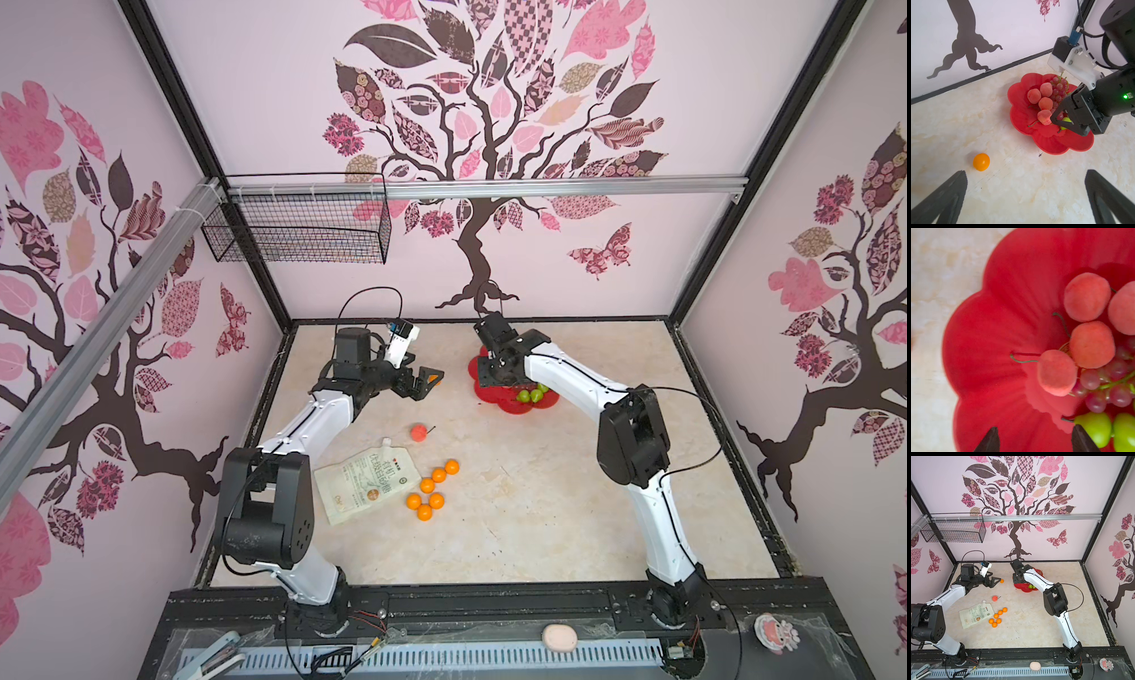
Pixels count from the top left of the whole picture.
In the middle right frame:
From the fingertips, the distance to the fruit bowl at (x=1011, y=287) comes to 12 centimetres.
